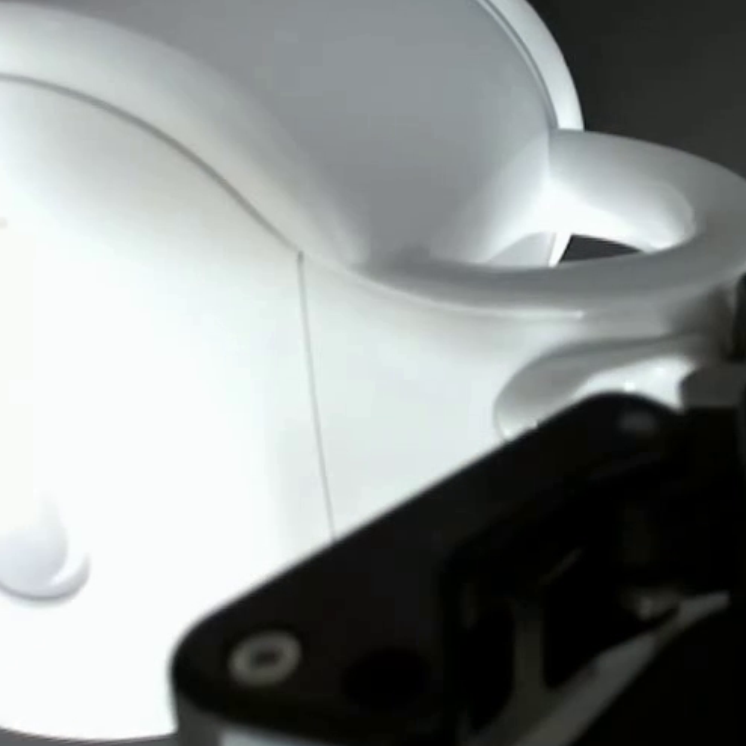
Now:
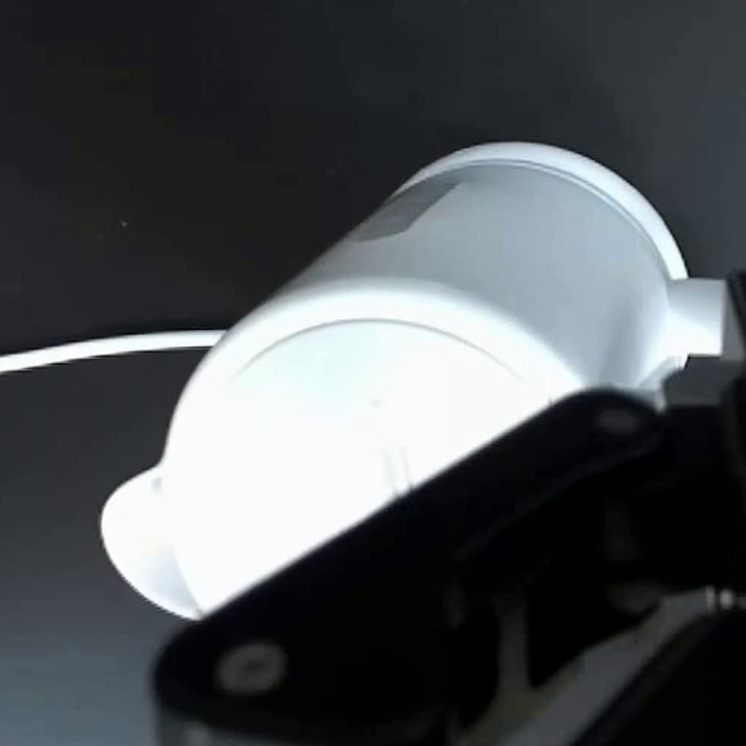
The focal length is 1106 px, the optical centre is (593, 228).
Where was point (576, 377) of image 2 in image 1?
[345, 220]
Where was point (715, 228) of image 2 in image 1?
[632, 74]
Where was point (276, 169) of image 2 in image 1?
out of view
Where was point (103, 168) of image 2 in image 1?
out of view
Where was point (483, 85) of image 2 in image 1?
out of view
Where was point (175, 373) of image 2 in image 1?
out of view
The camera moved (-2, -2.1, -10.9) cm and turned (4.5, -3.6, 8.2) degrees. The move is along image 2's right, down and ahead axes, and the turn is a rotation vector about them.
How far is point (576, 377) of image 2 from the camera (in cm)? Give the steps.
Match in image 1: (345, 220)
Lens distortion: small
Without the rotation = (345, 220) rotated by (-4.5, 3.6, -8.2) degrees = (424, 337)
Shift in x = 424 - 576 = -152 px
Pixels from centre = 424 - 593 = -169 px
Depth = (focal length × move right - pixels from centre × move ahead) / shift = (1106 × (-2) - (-169) × (-10.9)) / (-152) = (-2212 - 1842.1) / (-152) = -4054.1 / (-152) = 26.7 cm
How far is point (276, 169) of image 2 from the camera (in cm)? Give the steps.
Match in image 1: out of view, so can't triangulate
Estimated depth ≈ 45.1 cm
